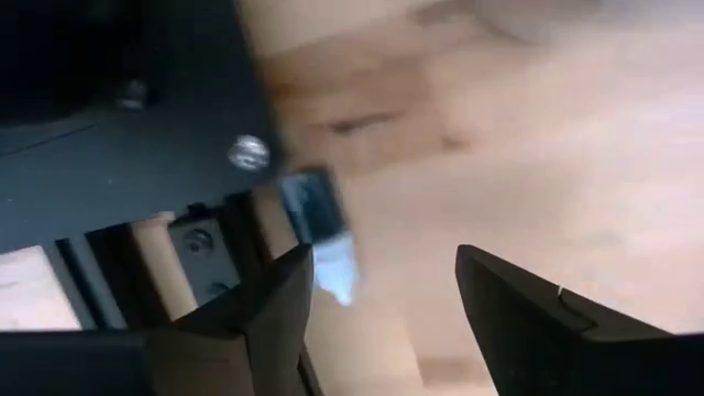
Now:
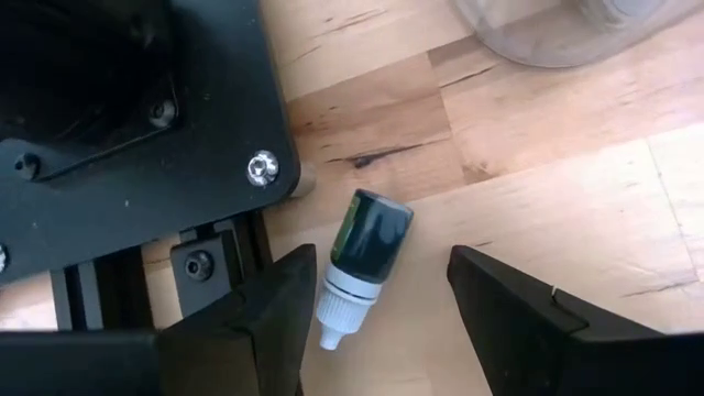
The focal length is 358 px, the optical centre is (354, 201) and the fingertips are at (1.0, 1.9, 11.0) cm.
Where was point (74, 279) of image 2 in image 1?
[69, 252]
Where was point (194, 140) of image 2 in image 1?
[171, 118]
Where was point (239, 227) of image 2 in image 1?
[229, 202]
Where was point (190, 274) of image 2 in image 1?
[192, 252]
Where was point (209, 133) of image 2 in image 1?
[190, 114]
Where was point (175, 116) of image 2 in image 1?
[147, 95]
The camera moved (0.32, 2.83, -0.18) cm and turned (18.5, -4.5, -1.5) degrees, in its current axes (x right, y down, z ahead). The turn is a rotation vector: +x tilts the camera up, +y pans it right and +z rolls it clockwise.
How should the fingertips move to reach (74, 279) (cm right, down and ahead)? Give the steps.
In image 1: (69, 252)
Lens distortion: small
Corrected for the turn = (69, 252) rotated by (-18.5, 4.5, 1.5) degrees = (85, 365)
Parallax in y = 365 - 279 = 86 px
Pixels from centre = 365 - 201 = 164 px
Depth = (focal length * move down - pixels from centre * move ahead) / parallax = (358 * 2.83 - 164 * (-0.18)) / 86 = (1013.14 - (-29.52)) / 86 = 1042.66 / 86 = 12.1 cm
Right of the camera: about -9.6 cm
Down from the camera: about 2.7 cm
Offset = (right, down, depth) - fingertips = (-9.6, 2.7, 12.1) - (1.0, 1.9, 11.0) = (-10.6, 0.8, 1.1) cm
Would the fingertips close on that exact spot? no
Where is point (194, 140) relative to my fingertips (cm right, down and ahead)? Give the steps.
In image 1: (171, 118)
Lens distortion: small
Corrected for the turn = (171, 118) rotated by (-18.5, 4.5, 1.5) degrees = (210, 232)
Parallax in y = 232 - 140 = 92 px
Pixels from centre = 232 - 201 = 31 px
Depth = (focal length * move down - pixels from centre * move ahead) / parallax = (358 * 2.83 - 31 * (-0.18)) / 92 = (1013.14 - (-5.58)) / 92 = 1018.72 / 92 = 11.1 cm
Right of the camera = (x - centre x) * depth / focal length = (194 - 354) * 11.1 / 358 = -5.0 cm
Down from the camera = (y - centre y) * depth / focal length = (140 - 201) * 11.1 / 358 = -1.9 cm
Offset = (right, down, depth) - fingertips = (-5.0, -1.9, 11.1) - (1.0, 1.9, 11.0) = (-6.0, -3.8, 0.1) cm
Would the fingertips close on that exact spot? no
